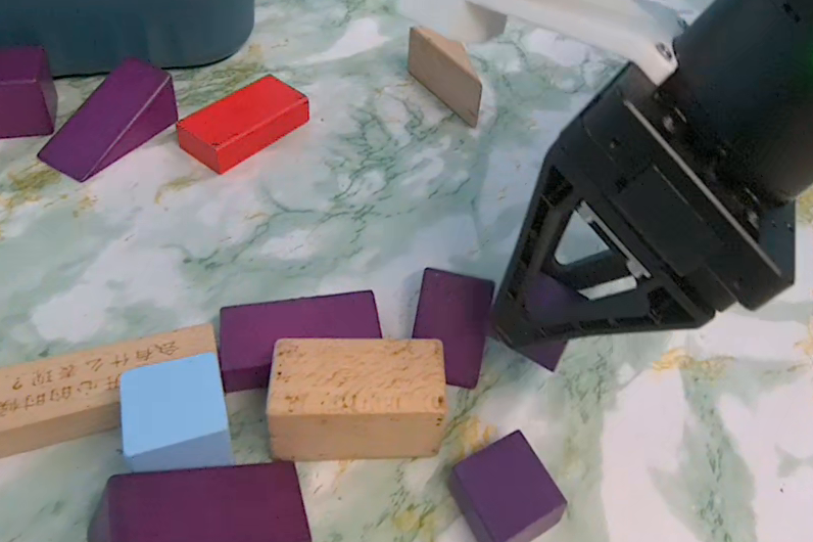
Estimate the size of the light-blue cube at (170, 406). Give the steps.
Real span ≈ 3.4 cm
Edges: (164, 362), (180, 469)
Apparent span = √((180 - 164)² + (469 - 362)²) = 108 px
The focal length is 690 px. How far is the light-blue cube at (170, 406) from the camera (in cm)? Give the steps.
Distance = focal length · real span / apparent span = 690 · 3.4 / 108 = 21.7 cm
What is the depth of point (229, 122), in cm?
34.5
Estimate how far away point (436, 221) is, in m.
0.345
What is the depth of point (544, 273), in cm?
25.1
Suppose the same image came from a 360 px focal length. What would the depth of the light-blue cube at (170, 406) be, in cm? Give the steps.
Distance = focal length · real span / apparent span = 360 · 3.4 / 108 = 11.3 cm
